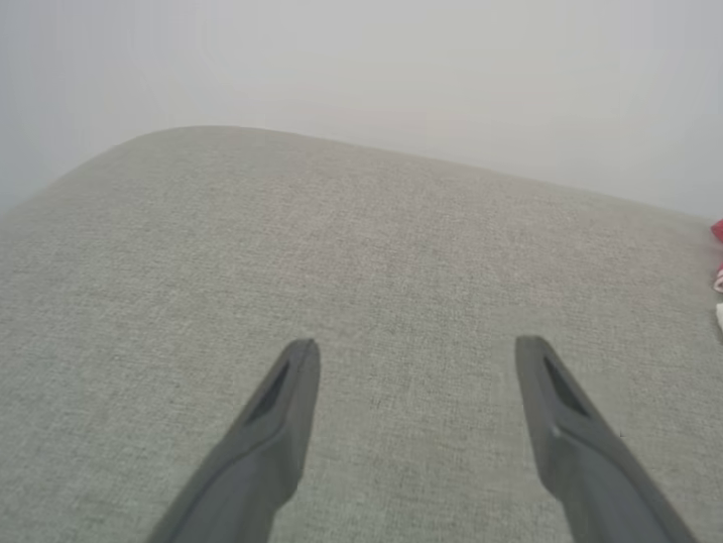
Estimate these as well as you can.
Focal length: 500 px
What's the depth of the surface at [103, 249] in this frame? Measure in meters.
0.294
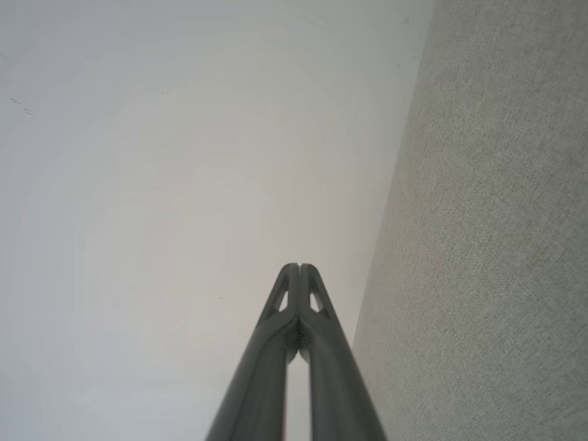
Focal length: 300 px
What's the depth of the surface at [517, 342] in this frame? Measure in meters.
0.162
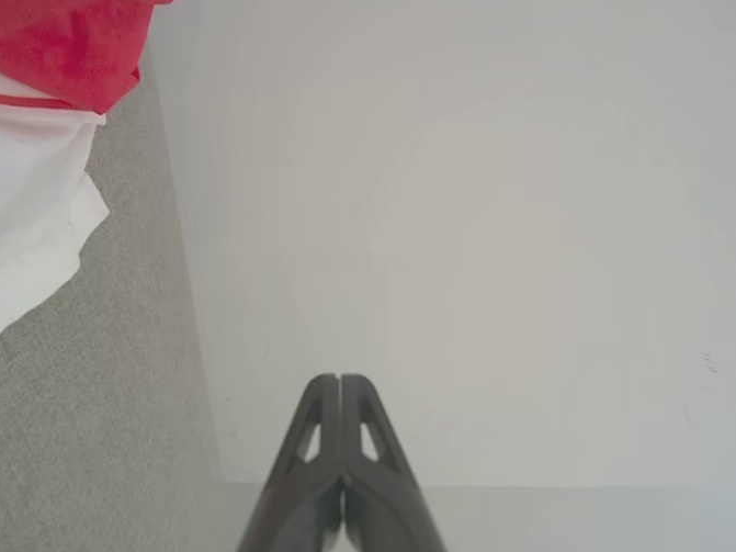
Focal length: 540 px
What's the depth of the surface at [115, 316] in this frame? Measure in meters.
0.270
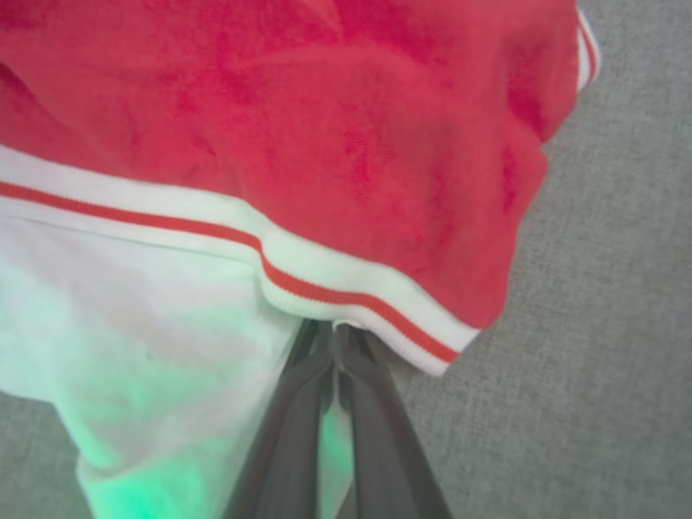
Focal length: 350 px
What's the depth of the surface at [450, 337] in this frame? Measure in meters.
0.088
